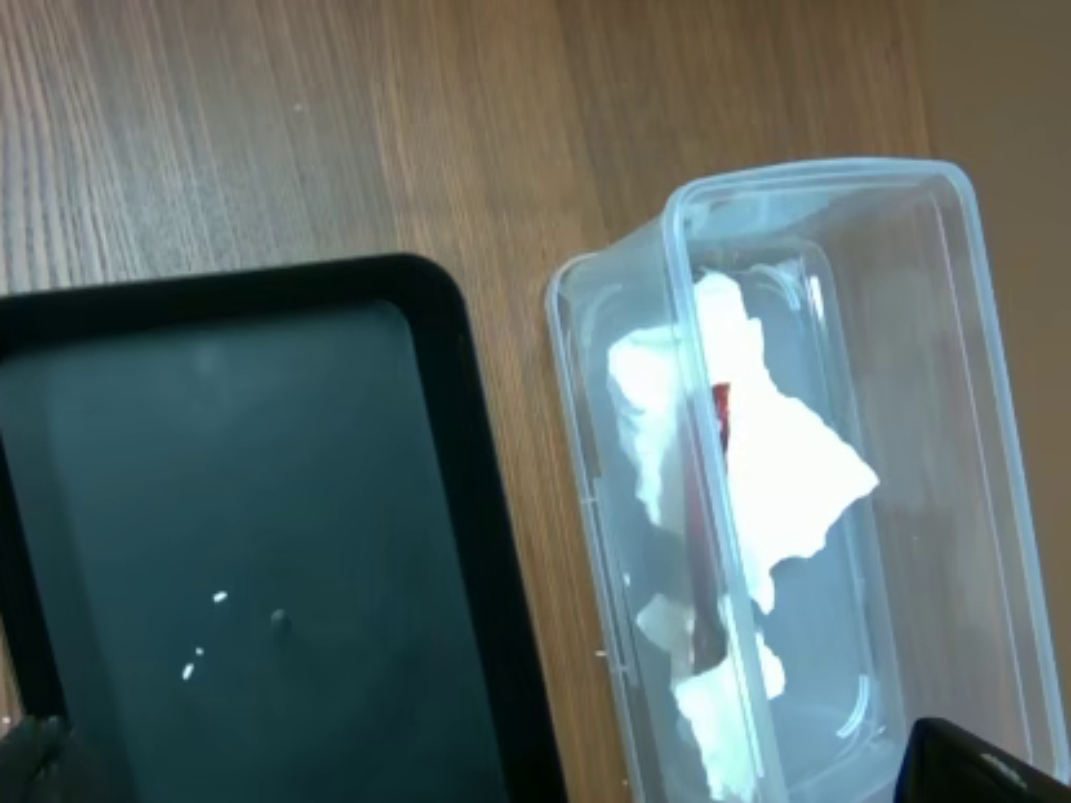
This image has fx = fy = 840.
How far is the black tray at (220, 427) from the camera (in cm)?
32.5
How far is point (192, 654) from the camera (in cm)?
33.1
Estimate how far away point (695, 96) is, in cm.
45.8
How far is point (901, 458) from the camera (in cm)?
45.9
